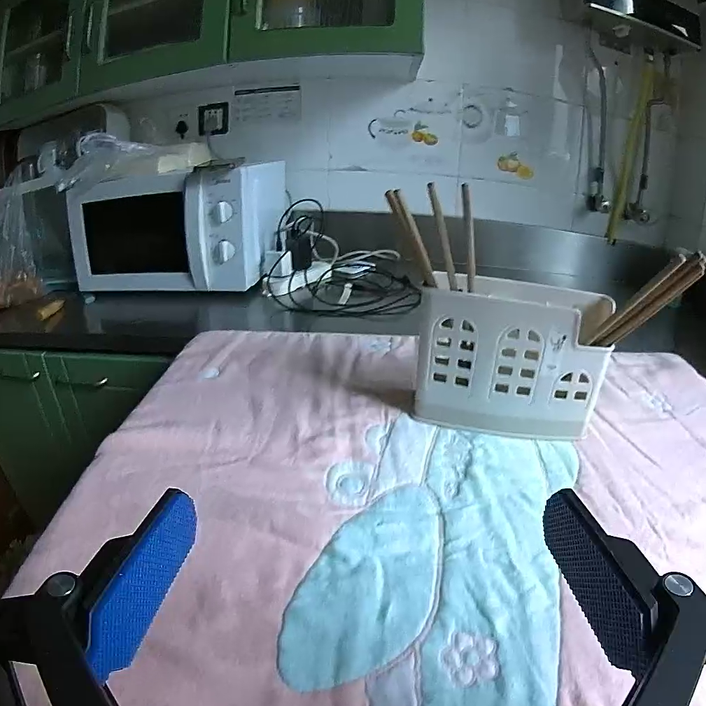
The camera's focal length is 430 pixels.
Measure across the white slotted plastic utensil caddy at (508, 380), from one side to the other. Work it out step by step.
Physical span ≈ 15.5 cm
Edges: (501, 434), (523, 282)
Span in pixels = √((523 - 501)² + (434 - 282)²) = 154 px
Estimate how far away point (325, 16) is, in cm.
67.7
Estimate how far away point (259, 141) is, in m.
0.970
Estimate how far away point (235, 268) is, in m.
0.768
